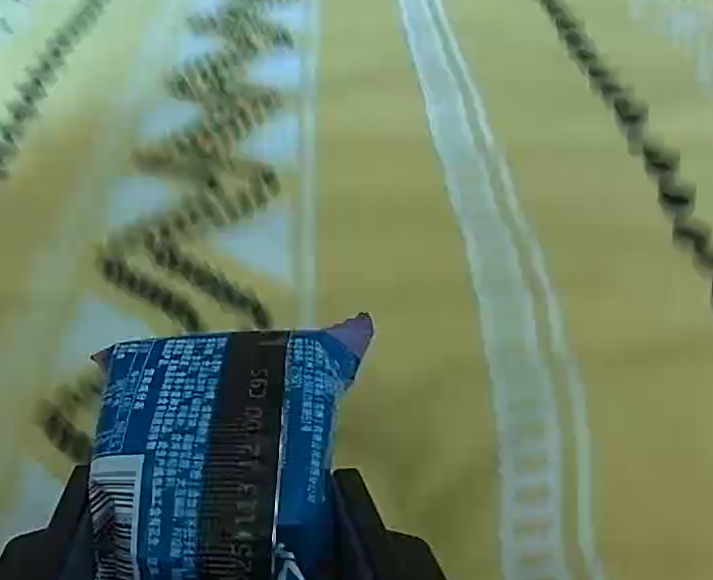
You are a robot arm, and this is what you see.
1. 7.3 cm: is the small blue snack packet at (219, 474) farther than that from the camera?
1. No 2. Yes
2. Yes
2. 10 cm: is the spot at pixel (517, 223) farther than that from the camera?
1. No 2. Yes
2. Yes
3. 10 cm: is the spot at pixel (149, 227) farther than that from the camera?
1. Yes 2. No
1. Yes
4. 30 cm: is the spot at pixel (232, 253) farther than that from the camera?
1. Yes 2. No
2. No
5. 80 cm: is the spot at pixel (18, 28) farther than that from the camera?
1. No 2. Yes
1. No
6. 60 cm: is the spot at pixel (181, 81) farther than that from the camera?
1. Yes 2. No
2. No
